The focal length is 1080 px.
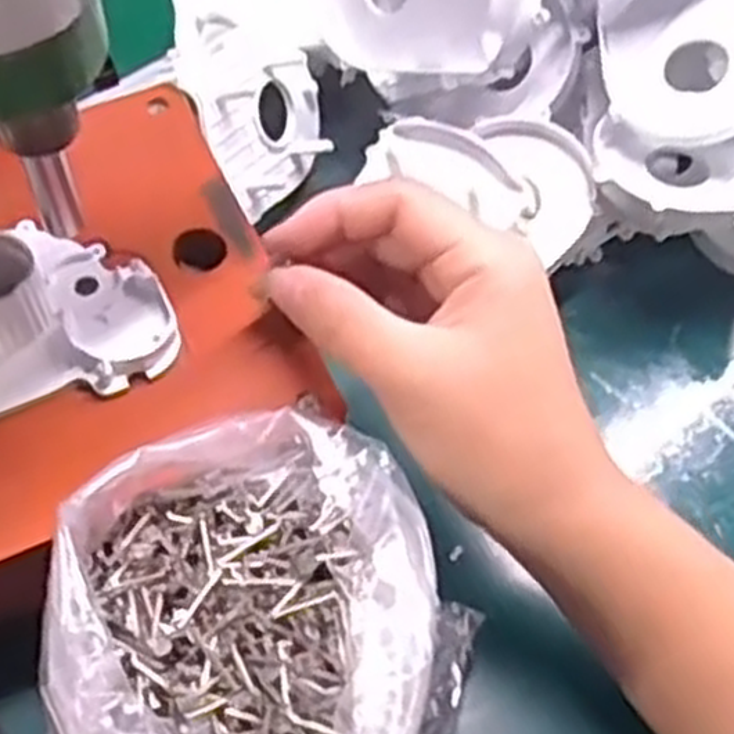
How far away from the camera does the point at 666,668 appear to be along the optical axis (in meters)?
0.31

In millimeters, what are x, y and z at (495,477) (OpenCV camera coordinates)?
(35, 30, 296)

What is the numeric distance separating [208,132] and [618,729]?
25.4 cm

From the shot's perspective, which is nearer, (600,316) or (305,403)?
(305,403)

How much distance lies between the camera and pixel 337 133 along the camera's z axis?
45.8cm

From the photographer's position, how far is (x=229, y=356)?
1.094 ft

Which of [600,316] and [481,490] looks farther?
[600,316]

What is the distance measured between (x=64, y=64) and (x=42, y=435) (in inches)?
4.48

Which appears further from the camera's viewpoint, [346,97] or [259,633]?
[346,97]

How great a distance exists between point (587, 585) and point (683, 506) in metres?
0.10

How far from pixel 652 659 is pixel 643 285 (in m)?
0.17

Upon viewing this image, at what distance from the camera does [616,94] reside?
40.9cm

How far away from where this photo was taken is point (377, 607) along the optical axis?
271 mm

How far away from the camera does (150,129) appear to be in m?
0.38

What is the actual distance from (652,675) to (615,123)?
0.676ft

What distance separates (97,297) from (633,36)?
223 mm

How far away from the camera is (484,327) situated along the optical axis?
0.29 m

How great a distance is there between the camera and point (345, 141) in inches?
18.11

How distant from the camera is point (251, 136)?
0.42 metres

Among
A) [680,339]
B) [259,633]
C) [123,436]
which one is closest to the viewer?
[259,633]

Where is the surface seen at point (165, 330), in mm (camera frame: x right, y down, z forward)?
(-62, -11, 332)

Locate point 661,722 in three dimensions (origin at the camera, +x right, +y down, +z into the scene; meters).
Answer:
(0.088, 0.106, 0.318)

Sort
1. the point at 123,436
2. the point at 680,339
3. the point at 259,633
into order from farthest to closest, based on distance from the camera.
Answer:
the point at 680,339, the point at 123,436, the point at 259,633
